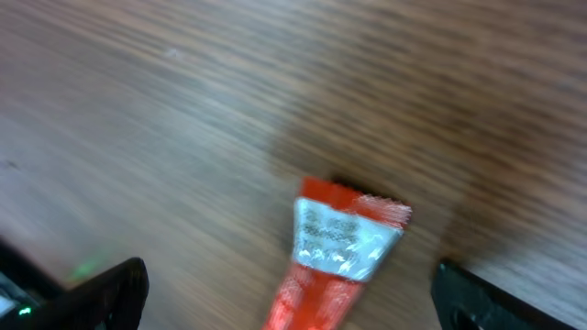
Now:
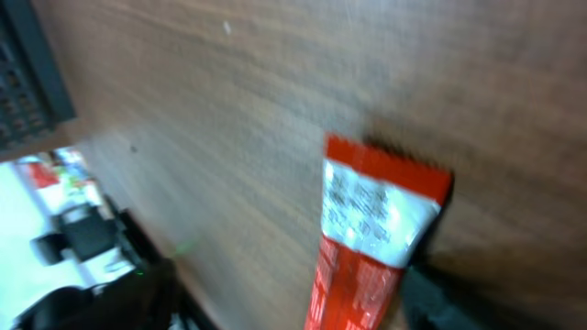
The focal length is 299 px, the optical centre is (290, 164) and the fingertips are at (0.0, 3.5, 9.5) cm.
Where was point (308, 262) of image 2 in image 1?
[264, 278]
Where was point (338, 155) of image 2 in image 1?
[314, 195]
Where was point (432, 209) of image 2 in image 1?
[397, 234]
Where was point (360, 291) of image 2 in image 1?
[326, 303]
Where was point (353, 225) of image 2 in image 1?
[327, 251]
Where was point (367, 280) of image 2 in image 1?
[334, 294]
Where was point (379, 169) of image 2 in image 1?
[351, 205]
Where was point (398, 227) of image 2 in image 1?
[367, 250]
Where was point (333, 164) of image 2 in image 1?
[308, 202]
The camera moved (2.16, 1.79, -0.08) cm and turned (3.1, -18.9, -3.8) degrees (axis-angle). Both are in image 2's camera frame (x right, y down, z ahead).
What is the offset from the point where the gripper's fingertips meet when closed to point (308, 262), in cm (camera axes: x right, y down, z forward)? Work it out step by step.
In image 1: (264, 278)
Lens distortion: small
With the camera's turn undone = (264, 278) rotated by (-3.1, 18.9, 3.8) degrees = (356, 301)
Parallax in x = 356 - 308 = 48 px
Pixels from centre = 356 - 290 = 66 px
Depth = (focal length * move right - pixels from centre * move ahead) / parallax = (299 * 2.16 - 66 * (-0.08)) / 48 = (645.84 - (-5.28)) / 48 = 651.12 / 48 = 13.6 cm
Right of the camera = (x - centre x) * depth / focal length = (308 - 290) * 13.6 / 299 = 0.8 cm
Down from the camera = (y - centre y) * depth / focal length = (262 - 164) * 13.6 / 299 = 4.5 cm
From the fingertips = (right, down, depth) - fingertips = (0.8, 4.5, 13.6) - (0.0, 3.5, 9.5) = (0.8, 1.0, 4.1) cm
Would the fingertips close on that exact spot? no
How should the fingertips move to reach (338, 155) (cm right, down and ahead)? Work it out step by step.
In image 1: (314, 195)
Lens distortion: small
With the camera's turn undone = (314, 195) rotated by (-3.1, 18.9, 3.8) degrees = (418, 220)
Parallax in x = 418 - 338 = 80 px
Pixels from centre = 418 - 290 = 128 px
Depth = (focal length * move right - pixels from centre * move ahead) / parallax = (299 * 2.16 - 128 * (-0.08)) / 80 = (645.84 - (-10.24)) / 80 = 656.08 / 80 = 8.2 cm
Right of the camera = (x - centre x) * depth / focal length = (338 - 290) * 8.2 / 299 = 1.3 cm
Down from the camera = (y - centre y) * depth / focal length = (155 - 164) * 8.2 / 299 = -0.2 cm
From the fingertips = (right, down, depth) - fingertips = (1.3, -0.2, 8.2) - (0.0, 3.5, 9.5) = (1.3, -3.7, -1.3) cm
Would the fingertips close on that exact spot? no
